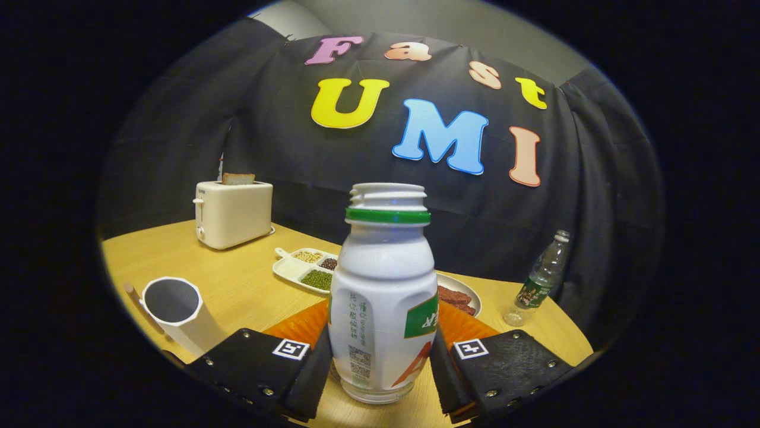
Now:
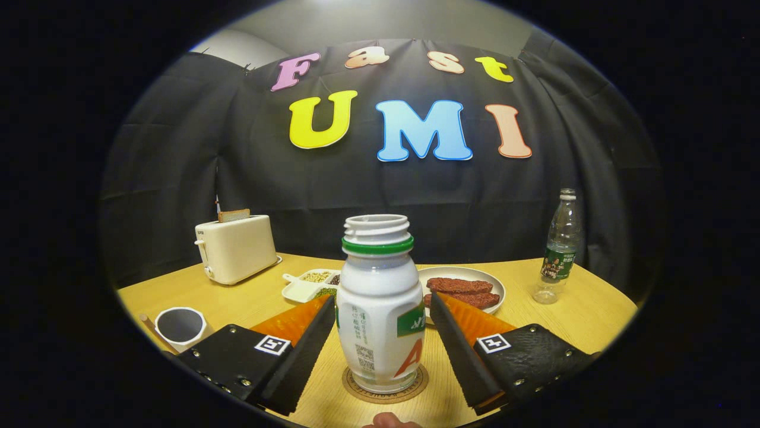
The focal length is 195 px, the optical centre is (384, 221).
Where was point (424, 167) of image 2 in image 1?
[433, 172]
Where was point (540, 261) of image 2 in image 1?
[518, 287]
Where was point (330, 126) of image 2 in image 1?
[354, 110]
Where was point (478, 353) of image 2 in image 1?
[454, 359]
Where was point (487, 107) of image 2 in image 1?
[511, 128]
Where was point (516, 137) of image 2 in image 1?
[530, 164]
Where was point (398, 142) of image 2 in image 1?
[416, 141]
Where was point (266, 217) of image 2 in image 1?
[270, 187]
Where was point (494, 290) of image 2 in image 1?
[471, 303]
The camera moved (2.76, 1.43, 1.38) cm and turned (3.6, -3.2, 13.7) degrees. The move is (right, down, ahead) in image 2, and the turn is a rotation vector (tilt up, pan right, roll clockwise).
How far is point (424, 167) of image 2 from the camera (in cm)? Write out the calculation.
Same point in image 1: (433, 172)
Lens distortion: too large to triangulate
Estimated depth ≈ 66.9 cm
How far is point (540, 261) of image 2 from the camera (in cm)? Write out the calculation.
Same point in image 1: (518, 287)
Lens distortion: too large to triangulate
Estimated depth ≈ 43.1 cm
